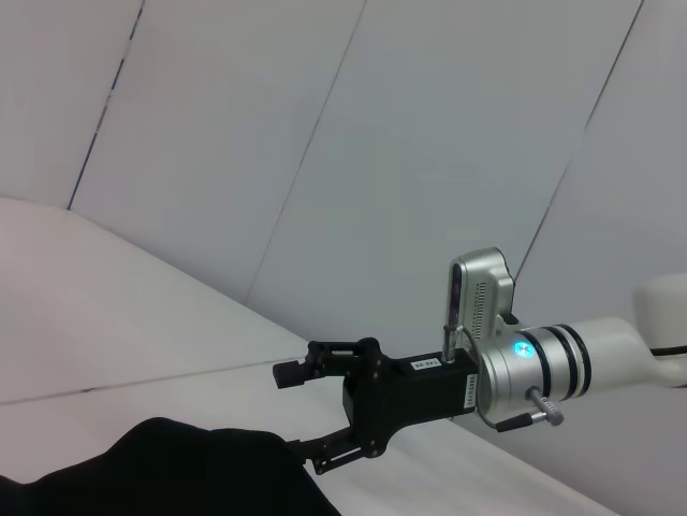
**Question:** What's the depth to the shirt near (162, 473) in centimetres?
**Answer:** about 46.0 cm

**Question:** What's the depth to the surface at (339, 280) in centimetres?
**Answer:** about 98.9 cm

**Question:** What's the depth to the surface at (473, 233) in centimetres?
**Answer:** about 91.4 cm

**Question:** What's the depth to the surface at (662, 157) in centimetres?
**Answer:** about 84.0 cm

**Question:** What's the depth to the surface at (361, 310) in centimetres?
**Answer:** about 97.5 cm

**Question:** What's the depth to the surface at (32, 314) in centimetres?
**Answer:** about 65.3 cm

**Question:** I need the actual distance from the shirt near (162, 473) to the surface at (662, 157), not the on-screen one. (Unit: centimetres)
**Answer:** about 71.5 cm

